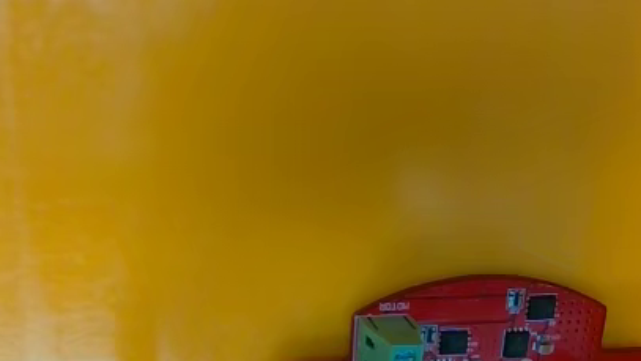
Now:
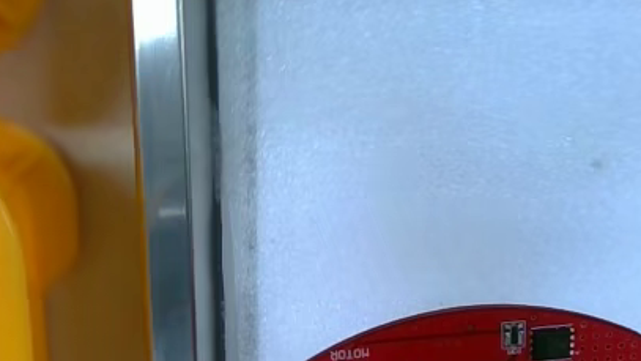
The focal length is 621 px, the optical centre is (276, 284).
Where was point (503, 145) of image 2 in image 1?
out of view
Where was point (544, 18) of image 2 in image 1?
out of view
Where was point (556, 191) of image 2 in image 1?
out of view
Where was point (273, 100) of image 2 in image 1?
out of view
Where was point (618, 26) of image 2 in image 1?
out of view
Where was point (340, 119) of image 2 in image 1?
out of view
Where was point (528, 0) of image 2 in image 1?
out of view
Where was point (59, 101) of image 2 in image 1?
out of view
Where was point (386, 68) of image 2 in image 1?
out of view
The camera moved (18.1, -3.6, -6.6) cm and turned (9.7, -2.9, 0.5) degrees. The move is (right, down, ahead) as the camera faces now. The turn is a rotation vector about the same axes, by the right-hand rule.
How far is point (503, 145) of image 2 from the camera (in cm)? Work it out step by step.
Same point in image 1: out of view, so can't triangulate
Depth ≈ 17.0 cm
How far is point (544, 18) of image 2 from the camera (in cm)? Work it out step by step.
Same point in image 1: out of view, so can't triangulate
Depth ≈ 16.1 cm
